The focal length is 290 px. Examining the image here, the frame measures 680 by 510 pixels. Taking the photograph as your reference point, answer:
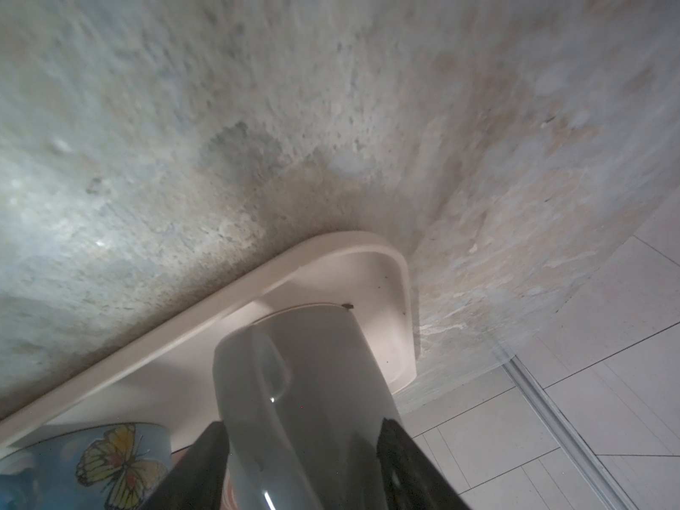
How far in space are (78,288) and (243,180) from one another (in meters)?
0.056

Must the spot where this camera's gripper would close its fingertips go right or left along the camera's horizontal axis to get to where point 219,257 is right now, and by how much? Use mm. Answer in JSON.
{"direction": "left", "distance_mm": 27}

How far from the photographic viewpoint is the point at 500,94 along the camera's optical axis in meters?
0.096

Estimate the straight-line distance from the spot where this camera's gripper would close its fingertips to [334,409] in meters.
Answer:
0.014

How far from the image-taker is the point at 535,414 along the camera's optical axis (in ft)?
2.191

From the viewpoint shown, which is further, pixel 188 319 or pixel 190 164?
pixel 188 319

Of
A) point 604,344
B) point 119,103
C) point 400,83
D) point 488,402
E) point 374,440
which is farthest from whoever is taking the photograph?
point 488,402

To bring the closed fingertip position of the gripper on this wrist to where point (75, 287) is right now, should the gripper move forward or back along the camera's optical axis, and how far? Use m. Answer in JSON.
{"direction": "back", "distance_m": 0.018}

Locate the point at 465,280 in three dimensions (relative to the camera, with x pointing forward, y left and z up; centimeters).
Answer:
(20.0, -8.2, -1.7)

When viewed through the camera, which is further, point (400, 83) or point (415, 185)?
point (415, 185)

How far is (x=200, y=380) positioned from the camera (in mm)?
136

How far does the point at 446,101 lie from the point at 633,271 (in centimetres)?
39.6

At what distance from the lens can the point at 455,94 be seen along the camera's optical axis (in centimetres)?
8.8

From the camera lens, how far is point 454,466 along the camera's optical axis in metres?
0.650

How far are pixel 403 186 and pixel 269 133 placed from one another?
54mm

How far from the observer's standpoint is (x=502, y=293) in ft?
0.837

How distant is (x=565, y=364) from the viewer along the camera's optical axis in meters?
0.550

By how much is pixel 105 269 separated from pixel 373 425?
102 mm

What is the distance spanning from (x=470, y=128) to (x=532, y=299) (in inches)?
11.01

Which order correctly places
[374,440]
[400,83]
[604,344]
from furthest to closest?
[604,344]
[374,440]
[400,83]

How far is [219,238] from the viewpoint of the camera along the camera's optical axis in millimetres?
84

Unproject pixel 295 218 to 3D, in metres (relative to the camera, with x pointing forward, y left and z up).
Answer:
(0.093, 0.015, 0.011)

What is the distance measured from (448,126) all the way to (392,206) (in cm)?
2.9

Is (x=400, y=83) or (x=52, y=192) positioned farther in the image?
(x=400, y=83)

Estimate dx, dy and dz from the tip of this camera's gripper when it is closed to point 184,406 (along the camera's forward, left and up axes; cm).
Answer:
(6.1, 7.8, -2.6)

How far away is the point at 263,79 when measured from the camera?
6.1cm

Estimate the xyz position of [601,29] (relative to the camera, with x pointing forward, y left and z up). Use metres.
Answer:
(0.097, -0.074, 0.060)
